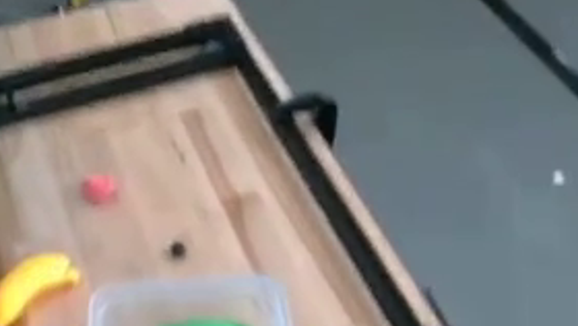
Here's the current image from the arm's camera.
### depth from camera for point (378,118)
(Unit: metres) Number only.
2.076

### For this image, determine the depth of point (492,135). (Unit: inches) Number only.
81.6

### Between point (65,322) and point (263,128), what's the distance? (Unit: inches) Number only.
12.7

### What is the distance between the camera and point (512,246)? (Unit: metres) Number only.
1.812

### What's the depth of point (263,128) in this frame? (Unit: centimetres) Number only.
79.1

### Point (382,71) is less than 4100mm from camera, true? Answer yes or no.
yes

